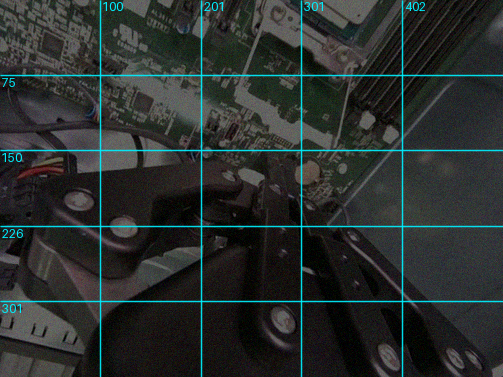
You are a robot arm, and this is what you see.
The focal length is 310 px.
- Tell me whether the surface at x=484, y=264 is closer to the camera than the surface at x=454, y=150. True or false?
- true
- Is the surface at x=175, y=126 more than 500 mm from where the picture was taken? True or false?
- false
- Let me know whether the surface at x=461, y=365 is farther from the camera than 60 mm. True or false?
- true
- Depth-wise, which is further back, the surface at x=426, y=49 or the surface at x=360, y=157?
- the surface at x=360, y=157
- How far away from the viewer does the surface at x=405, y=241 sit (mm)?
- approx. 179 mm
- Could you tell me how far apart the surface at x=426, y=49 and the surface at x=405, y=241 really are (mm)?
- approx. 118 mm
